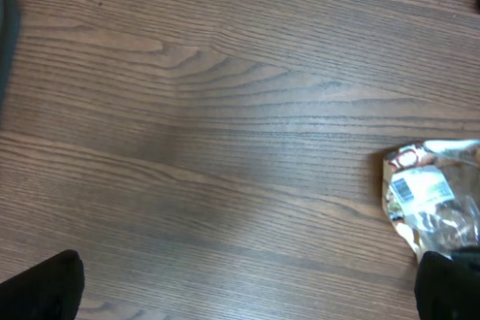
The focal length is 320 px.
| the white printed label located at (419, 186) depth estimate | 30.3 cm |
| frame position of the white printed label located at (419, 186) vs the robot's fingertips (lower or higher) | higher |
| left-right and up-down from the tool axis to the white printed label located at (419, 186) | right 16.9 cm, down 8.6 cm |
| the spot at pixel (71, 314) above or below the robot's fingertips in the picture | below |
